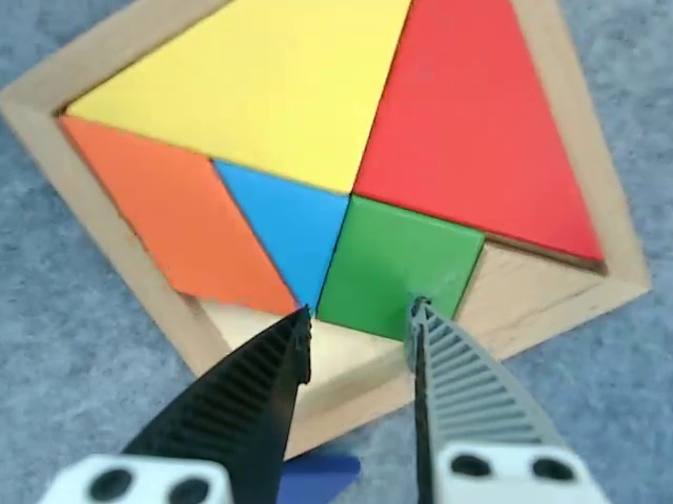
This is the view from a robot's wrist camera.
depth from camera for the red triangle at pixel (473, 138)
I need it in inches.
About 4.4 in.
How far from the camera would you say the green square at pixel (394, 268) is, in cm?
About 12.2 cm from the camera.
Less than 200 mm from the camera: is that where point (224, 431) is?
yes
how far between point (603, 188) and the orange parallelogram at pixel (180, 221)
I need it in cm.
My estimate is 10.5 cm.
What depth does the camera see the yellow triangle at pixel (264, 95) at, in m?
Roughly 0.108 m.
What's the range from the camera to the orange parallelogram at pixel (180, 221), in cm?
The depth is 11.8 cm.
